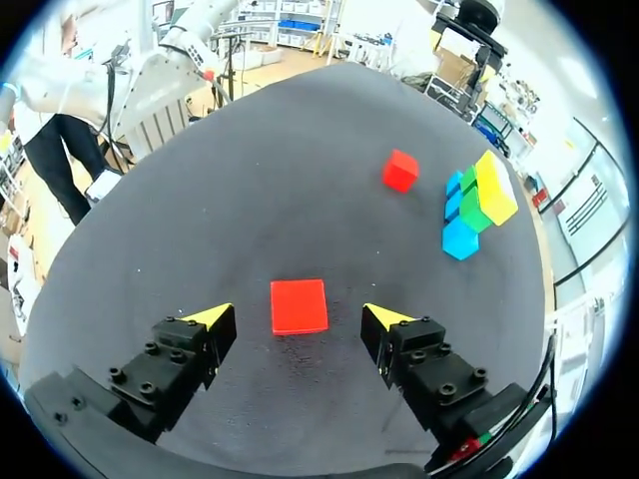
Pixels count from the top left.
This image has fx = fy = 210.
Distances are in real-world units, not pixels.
The straight-line distance between the spot at pixel (x=332, y=99) and the spot at pixel (x=419, y=229) is 26.1 cm.
distance from the spot at pixel (x=234, y=251) to the spot at pixel (x=309, y=150) is roughly 13.8 cm
The 3D distance between the spot at pixel (x=150, y=115) and the spot at pixel (x=131, y=198) comes to 35.3 cm.
Looking through the camera, the spot at pixel (x=189, y=93) is about 39.9 cm away.
The spot at pixel (x=150, y=115) appears at a camera distance of 33.3 cm.
Seen from the camera, the spot at pixel (x=332, y=99) lies at a depth of 30.6 cm.
From where the picture was taken, the spot at pixel (x=234, y=251) is about 14.9 cm away.
